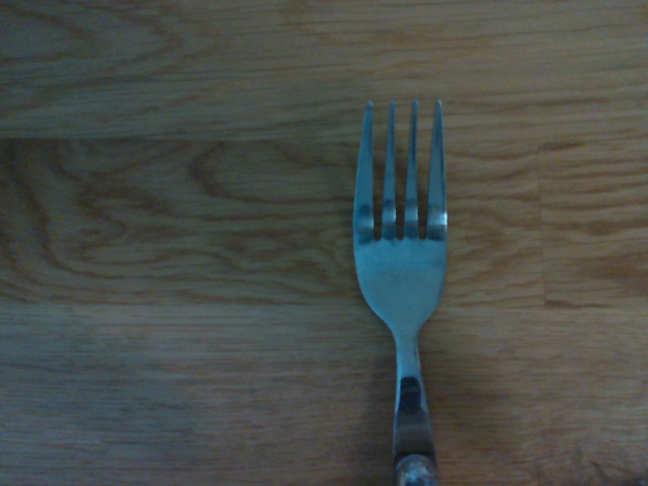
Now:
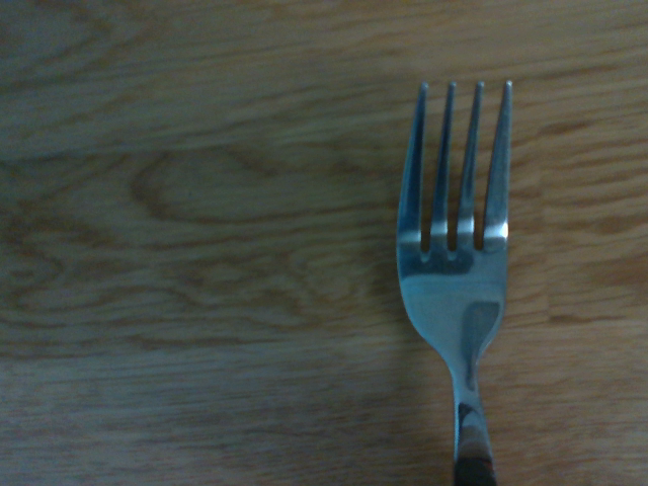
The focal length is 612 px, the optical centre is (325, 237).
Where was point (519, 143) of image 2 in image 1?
[521, 155]
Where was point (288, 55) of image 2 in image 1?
[331, 71]
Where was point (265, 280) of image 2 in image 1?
[299, 252]
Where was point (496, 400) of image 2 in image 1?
[496, 370]
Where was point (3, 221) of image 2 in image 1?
[79, 187]
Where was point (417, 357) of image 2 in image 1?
[428, 327]
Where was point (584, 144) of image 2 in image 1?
[576, 158]
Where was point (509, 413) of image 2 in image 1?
[508, 382]
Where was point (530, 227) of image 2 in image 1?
[529, 224]
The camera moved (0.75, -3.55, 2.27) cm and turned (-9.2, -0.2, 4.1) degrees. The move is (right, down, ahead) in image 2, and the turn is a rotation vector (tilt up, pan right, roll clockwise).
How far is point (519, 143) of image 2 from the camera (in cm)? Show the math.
In image 1: (521, 155)
Lens distortion: small
Without the rotation = (521, 155) rotated by (9.2, 0.2, -4.1) degrees = (521, 37)
Parallax in y = 37 - 143 = -106 px
Pixels from centre = 37 - 237 = -200 px
Depth = (focal length * move down - pixels from centre * move ahead) / parallax = (612 * (-3.55) - (-200) * 2.27) / (-106) = (-2172.6 - (-454)) / (-106) = -1718.6 / (-106) = 16.2 cm
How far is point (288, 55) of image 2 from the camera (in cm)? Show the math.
In image 1: (331, 71)
Lens distortion: small
Without the rotation = (331, 71) rotated by (9.2, 0.2, -4.1) degrees = (317, -40)
Parallax in y = -40 - 55 = -95 px
Pixels from centre = -40 - 237 = -277 px
Depth = (focal length * move down - pixels from centre * move ahead) / parallax = (612 * (-3.55) - (-277) * 2.27) / (-95) = (-2172.6 - (-628.79)) / (-95) = -1543.81 / (-95) = 16.3 cm
